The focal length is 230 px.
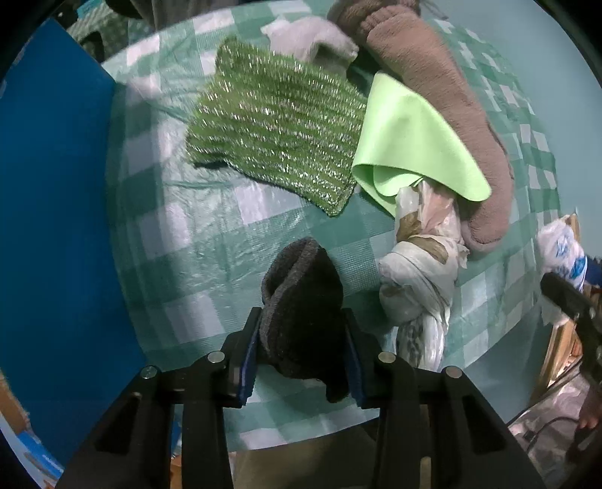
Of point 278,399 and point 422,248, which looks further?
point 278,399

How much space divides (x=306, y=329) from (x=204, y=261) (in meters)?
0.07

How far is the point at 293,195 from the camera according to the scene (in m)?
0.13

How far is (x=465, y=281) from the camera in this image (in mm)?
152

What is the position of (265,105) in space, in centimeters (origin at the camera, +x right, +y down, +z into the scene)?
(-1.8, -7.6, 10.1)

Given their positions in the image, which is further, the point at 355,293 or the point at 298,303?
the point at 355,293

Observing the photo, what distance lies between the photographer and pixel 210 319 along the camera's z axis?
13.3 cm

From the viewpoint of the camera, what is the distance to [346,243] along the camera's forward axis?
0.456 feet

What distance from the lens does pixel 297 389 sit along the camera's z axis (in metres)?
0.14

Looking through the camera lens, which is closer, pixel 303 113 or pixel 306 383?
pixel 303 113

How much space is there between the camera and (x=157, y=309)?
0.13 metres

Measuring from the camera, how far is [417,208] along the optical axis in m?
0.12

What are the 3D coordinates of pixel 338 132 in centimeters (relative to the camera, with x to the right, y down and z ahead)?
(2.1, -6.7, 11.4)

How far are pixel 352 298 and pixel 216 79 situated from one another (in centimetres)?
15.4

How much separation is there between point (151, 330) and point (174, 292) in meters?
0.04

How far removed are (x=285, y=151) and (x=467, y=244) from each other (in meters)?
0.13

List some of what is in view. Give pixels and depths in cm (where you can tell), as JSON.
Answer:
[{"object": "lime cloth", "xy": [409, 143], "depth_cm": 10.7}, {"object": "checked cloth", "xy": [211, 233], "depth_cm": 13.0}, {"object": "white knotted bag", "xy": [421, 278], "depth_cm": 10.6}, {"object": "blue board", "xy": [52, 225]}, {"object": "brown mitt", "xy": [444, 105], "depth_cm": 8.8}, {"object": "dark sock", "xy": [303, 301], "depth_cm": 9.8}]

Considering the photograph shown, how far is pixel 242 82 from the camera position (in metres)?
0.09
